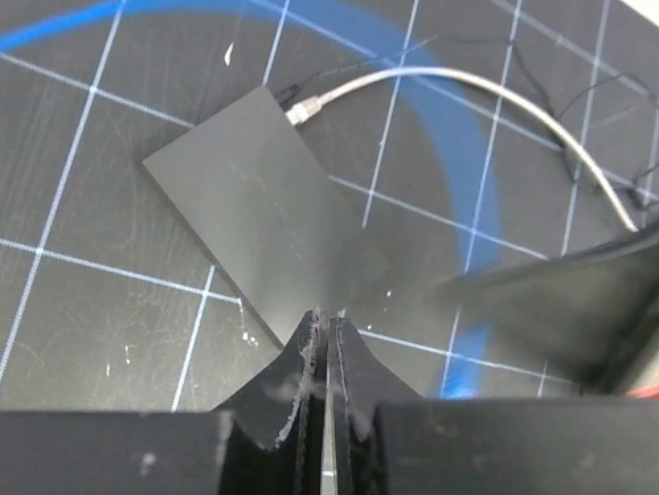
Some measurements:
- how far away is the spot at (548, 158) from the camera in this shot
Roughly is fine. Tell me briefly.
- About 49 cm.
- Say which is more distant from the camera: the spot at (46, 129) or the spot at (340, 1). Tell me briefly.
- The spot at (340, 1).
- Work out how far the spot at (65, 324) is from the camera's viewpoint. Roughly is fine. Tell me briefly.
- Roughly 32 cm.
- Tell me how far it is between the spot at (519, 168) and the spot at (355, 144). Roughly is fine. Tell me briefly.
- Just about 17 cm.
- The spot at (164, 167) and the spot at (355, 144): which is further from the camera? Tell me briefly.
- The spot at (355, 144).
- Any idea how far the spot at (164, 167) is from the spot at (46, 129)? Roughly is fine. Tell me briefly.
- That's roughly 8 cm.
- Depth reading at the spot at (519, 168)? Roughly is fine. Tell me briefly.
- About 48 cm from the camera.
